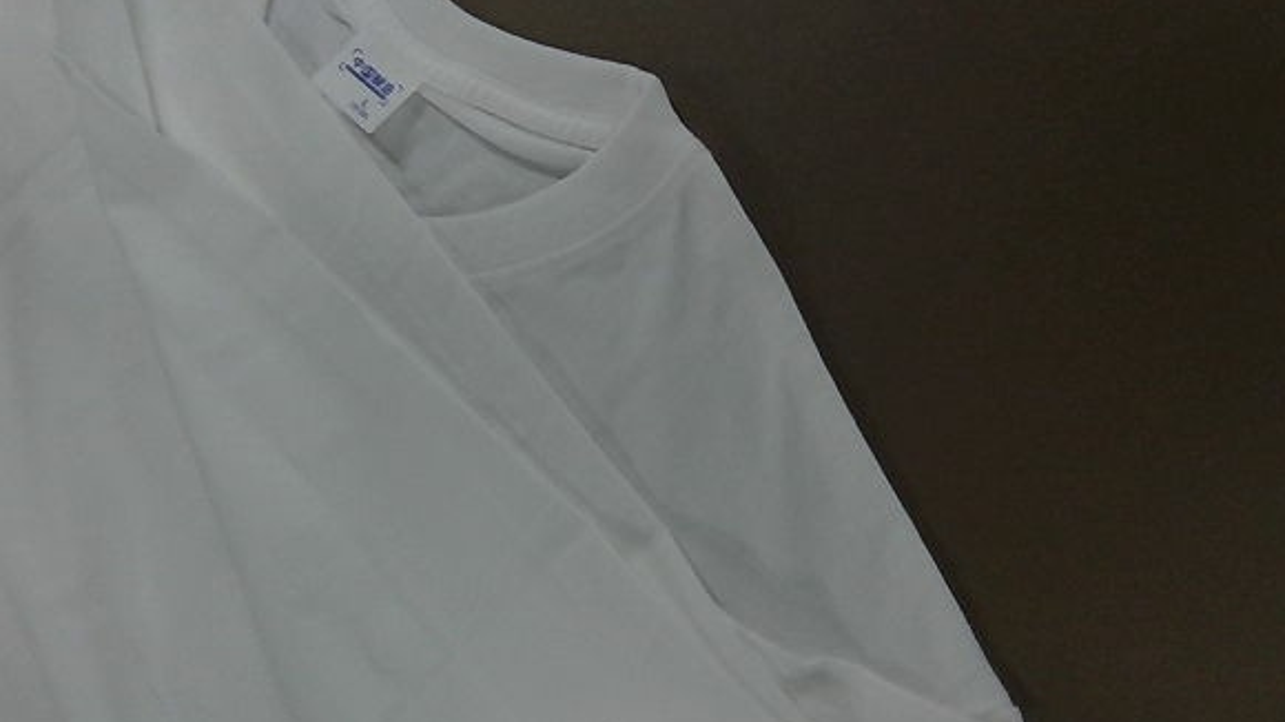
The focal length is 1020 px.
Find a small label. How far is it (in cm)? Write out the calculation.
Pixel: (368, 85)
Edge pixels: (339, 109), (394, 54)
Apparent size = sqrt((394 - 339)^2 + (109 - 54)^2) = 78 px
Physical size: about 2.6 cm
Depth = focal length * physical size / apparent size = 1020 * 2.6 / 78 = 34.0 cm
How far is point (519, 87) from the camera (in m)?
0.327
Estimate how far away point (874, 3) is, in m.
0.299
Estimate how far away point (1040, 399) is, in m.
0.279
